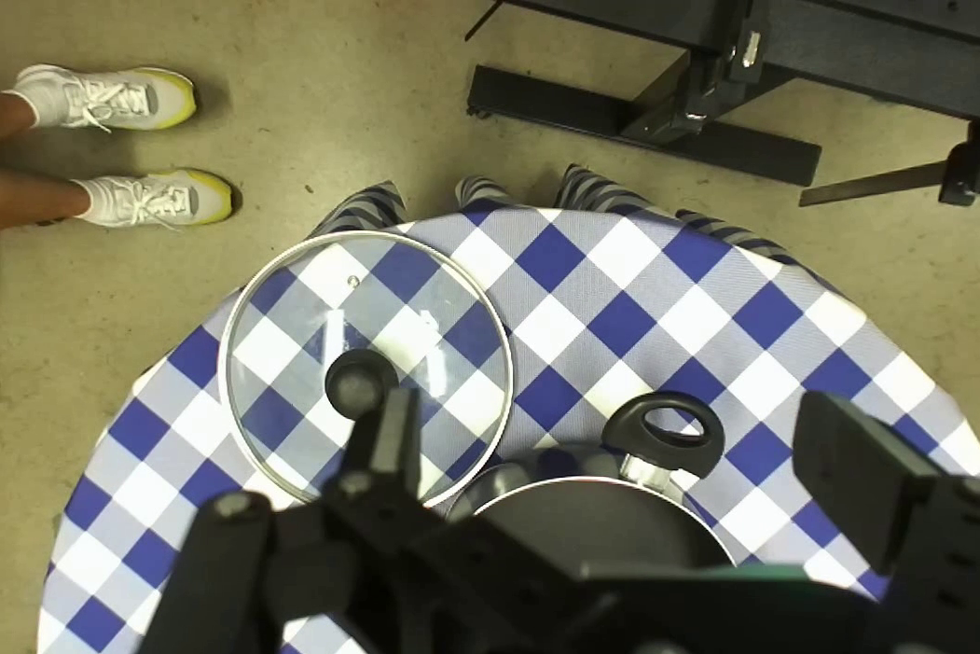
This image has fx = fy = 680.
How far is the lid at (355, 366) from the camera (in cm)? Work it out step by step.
True span ≈ 25.3 cm
Edge pixels: (219, 361), (511, 372)
Span in the image = √((511 − 219)² + (372 − 361)²) = 292 px
Depth = focal length × true span / span in the image = 680 × 25.3 / 292 = 58.9 cm
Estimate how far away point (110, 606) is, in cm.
63.5
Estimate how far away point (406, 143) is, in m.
1.270
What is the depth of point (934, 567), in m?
0.090
